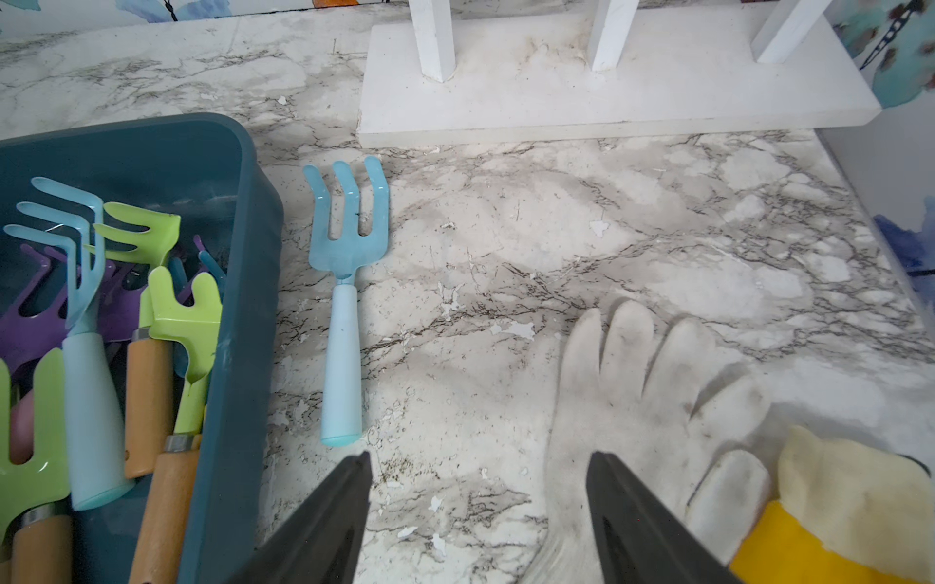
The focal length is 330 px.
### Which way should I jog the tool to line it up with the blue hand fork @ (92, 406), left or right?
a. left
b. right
a

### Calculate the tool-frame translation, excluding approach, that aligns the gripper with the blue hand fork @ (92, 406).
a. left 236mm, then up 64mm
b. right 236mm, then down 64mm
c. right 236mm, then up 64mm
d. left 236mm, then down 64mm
d

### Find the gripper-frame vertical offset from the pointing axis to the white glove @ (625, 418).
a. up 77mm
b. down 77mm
b

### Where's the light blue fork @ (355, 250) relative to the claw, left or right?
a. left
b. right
a

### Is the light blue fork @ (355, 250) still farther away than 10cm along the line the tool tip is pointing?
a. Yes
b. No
a

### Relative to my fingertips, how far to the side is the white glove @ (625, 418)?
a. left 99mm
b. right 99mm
b

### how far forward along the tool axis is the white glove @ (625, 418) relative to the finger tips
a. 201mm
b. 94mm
b

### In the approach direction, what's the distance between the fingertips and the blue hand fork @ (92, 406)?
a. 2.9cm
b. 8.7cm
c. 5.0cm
b

